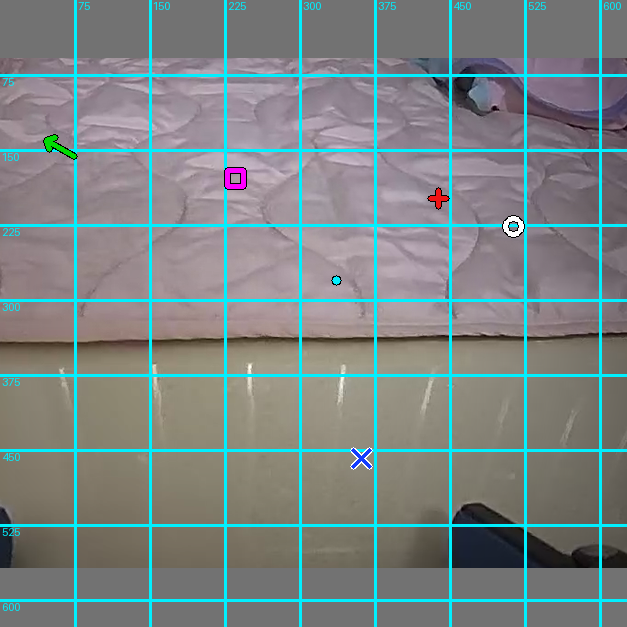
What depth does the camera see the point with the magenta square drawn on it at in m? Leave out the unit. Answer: 0.297
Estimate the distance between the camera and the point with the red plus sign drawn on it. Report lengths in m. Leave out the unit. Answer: 0.299
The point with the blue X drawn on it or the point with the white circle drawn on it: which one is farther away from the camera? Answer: point with the white circle drawn on it
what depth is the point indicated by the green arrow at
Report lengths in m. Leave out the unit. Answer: 0.323
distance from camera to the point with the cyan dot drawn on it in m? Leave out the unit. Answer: 0.237
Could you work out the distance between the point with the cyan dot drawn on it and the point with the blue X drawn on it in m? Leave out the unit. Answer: 0.076
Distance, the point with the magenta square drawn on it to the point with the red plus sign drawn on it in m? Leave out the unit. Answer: 0.089
